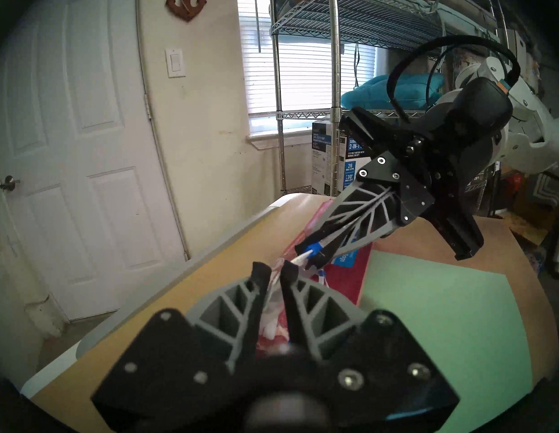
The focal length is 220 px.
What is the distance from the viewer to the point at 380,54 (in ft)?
3.82

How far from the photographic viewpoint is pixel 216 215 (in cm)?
111.2

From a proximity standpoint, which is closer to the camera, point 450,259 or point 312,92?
point 450,259

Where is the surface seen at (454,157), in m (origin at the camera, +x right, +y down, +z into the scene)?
(0.117, -0.039, 0.132)

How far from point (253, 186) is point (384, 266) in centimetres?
91.2

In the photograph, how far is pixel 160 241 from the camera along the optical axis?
1.08 metres

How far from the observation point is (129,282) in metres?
1.10

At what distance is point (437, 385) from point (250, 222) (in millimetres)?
384

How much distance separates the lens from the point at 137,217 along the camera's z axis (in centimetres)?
99.4

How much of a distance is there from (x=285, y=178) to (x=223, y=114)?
41.4cm

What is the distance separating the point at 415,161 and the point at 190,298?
25.9 centimetres

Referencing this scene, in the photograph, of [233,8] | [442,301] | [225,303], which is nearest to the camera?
[225,303]

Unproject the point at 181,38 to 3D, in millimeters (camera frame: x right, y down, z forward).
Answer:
(-394, -717, 756)

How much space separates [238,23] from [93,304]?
5.238 ft

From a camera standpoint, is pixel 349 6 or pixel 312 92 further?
pixel 312 92

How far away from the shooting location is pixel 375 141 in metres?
0.17

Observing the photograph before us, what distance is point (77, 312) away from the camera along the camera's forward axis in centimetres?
102.1

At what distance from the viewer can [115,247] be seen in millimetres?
1003

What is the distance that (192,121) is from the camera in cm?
90.4

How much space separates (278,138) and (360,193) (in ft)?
3.06

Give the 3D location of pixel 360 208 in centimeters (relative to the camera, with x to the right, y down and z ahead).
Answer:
(5.6, -0.5, 14.9)

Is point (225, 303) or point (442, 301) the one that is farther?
point (442, 301)

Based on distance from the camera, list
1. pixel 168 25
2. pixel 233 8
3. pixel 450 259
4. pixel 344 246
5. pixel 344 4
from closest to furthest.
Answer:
pixel 344 246 → pixel 450 259 → pixel 344 4 → pixel 168 25 → pixel 233 8
